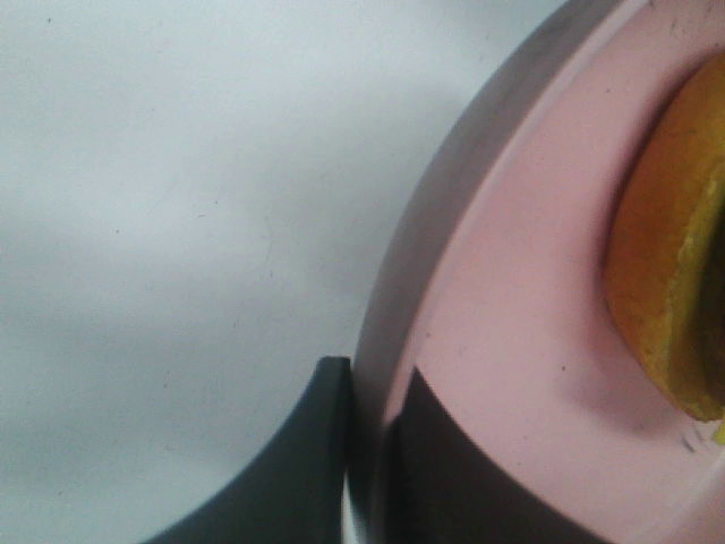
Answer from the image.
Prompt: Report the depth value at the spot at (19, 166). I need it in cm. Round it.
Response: about 19 centimetres

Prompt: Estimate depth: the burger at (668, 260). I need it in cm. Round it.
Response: about 12 centimetres

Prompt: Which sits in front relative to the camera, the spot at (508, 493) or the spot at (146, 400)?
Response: the spot at (508, 493)

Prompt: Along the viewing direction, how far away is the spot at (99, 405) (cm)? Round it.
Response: about 23 centimetres

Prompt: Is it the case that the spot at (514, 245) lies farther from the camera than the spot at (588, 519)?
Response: nope

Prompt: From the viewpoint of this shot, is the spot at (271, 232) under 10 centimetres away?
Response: nope

